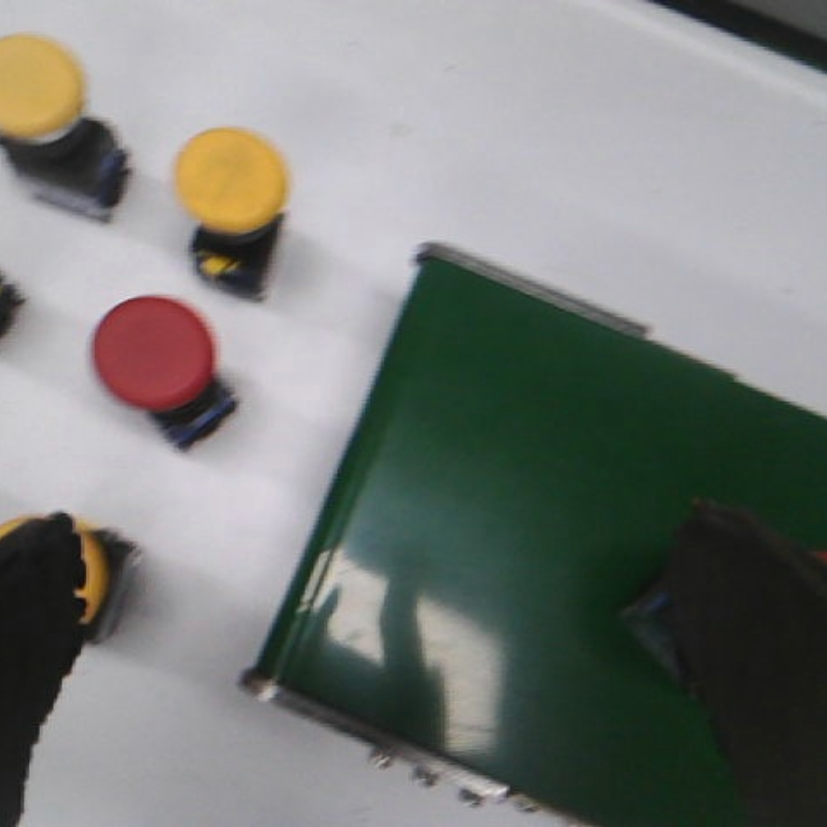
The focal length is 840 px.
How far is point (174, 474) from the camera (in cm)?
32.3
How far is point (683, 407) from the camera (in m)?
0.28
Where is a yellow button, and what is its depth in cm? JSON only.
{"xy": [231, 173], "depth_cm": 27.6}
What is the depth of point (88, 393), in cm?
32.8
